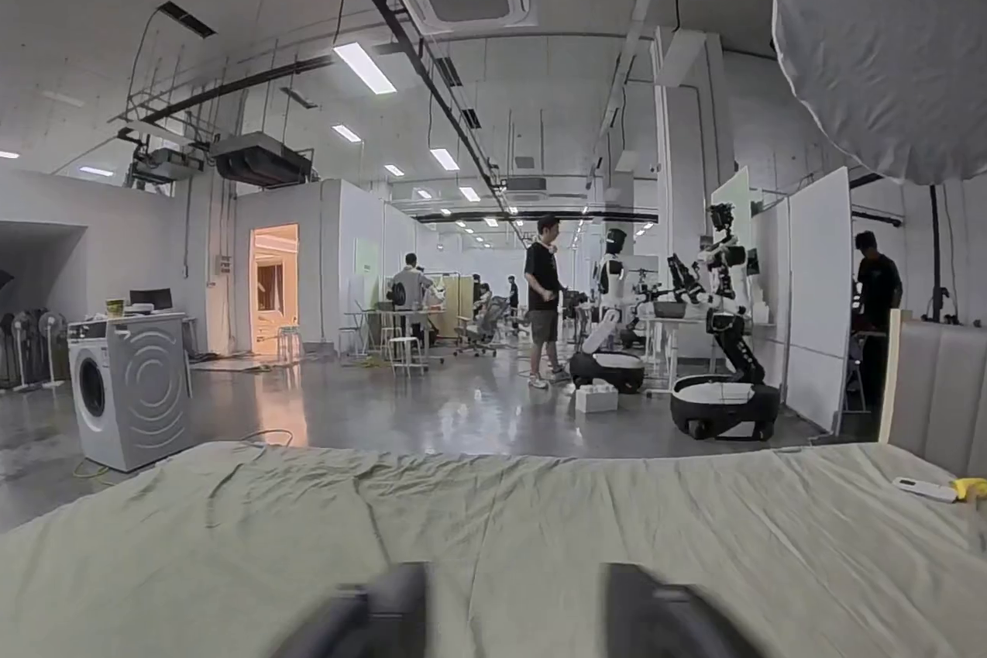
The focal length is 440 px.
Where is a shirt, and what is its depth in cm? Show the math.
Position in the image: (539, 260)
Edges: (538, 240), (545, 310)
Apparent span = √((545 − 538)² + (310 − 240)²) = 70 px
Actual span ≈ 68.9 cm
Distance from the camera = focal length × actual span ÷ apparent span = 440 × 68.9 ÷ 70 = 433.1 cm
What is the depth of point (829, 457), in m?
0.918
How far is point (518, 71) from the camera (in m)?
5.941
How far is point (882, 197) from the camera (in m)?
6.199
